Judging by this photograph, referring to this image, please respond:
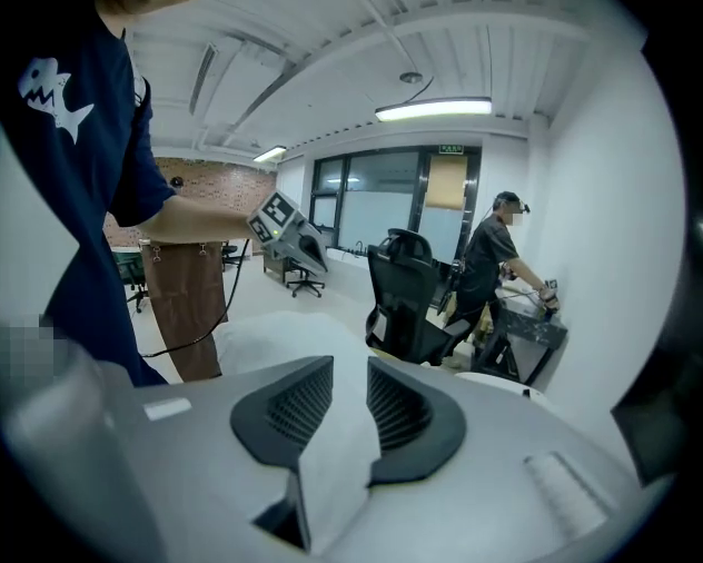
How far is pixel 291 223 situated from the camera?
0.31 meters

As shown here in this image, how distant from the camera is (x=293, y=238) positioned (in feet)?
1.07

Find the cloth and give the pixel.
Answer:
(334, 464)

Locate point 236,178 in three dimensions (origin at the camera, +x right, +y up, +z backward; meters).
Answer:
(-2.862, 2.526, -3.264)

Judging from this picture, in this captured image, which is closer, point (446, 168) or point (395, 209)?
point (446, 168)

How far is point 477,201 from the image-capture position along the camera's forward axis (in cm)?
173.9

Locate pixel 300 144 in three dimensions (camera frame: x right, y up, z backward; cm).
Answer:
(-117.1, 314.7, -309.9)

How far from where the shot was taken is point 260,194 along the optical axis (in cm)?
388.3

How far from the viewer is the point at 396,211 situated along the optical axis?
107.27 inches

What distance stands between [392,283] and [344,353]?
1.879 ft

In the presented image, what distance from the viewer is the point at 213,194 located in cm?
297.7

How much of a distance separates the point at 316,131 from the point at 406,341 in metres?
3.73

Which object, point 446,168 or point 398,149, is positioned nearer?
point 446,168

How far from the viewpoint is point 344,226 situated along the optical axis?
346.4 centimetres

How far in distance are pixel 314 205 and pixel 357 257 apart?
6.341ft

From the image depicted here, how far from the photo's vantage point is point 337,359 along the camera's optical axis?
0.34 meters

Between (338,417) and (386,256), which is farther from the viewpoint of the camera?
(386,256)

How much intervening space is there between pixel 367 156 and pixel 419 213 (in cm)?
157.4
